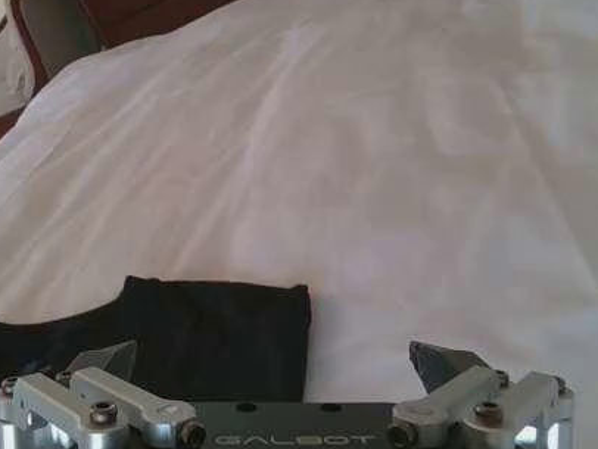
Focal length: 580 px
depth to the point at column 379, row 327	14.7 inches
farther from lens, the point at column 205, row 339 or the point at column 594, row 40	the point at column 594, row 40
farther one between the point at column 290, row 399 and the point at column 192, row 311	the point at column 192, row 311
